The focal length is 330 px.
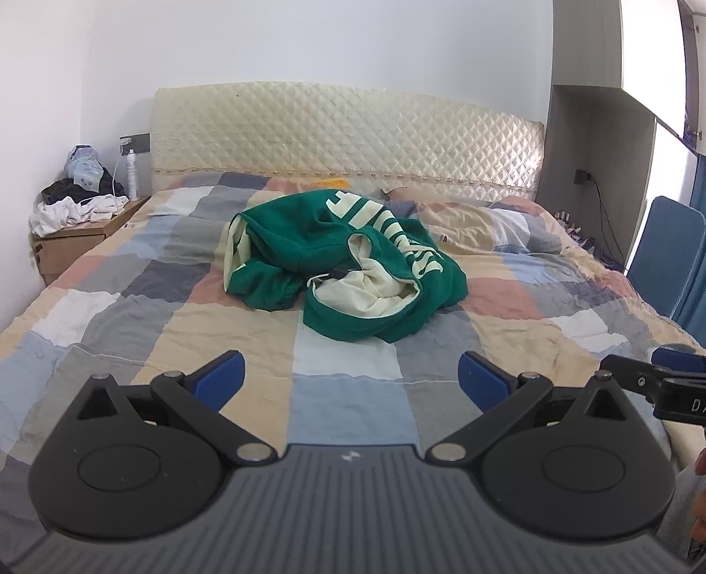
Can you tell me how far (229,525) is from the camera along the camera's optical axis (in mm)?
40

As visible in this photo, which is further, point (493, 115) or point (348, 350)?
point (493, 115)

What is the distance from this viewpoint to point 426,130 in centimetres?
129.8

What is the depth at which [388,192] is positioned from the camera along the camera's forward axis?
137.4cm

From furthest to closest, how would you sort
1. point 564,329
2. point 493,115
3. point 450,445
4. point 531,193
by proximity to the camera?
point 531,193 > point 493,115 > point 564,329 > point 450,445

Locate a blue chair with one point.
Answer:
(666,256)

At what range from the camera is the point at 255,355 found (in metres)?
0.548

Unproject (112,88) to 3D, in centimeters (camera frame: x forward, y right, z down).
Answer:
(104.8, -112.7, -89.1)

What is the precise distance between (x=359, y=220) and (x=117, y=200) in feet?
3.408

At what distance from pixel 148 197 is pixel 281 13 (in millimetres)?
1024

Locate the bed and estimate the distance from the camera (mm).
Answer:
(132, 318), 569 mm

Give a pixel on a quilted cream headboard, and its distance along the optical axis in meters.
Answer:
(344, 137), 1.264 meters

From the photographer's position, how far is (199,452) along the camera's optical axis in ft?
0.184

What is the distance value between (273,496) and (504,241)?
1.130 m

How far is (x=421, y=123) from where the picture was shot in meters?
1.285

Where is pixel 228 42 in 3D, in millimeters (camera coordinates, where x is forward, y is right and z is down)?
(1090, -540, -1016)

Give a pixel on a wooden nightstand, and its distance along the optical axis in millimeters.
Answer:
(74, 238), 921 millimeters

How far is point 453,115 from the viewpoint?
1.288m

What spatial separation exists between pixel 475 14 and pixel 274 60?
3.275 ft

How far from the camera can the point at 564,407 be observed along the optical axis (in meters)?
0.078

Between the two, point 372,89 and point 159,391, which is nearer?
point 159,391

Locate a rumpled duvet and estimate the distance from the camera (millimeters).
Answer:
(498,230), 1032 millimeters
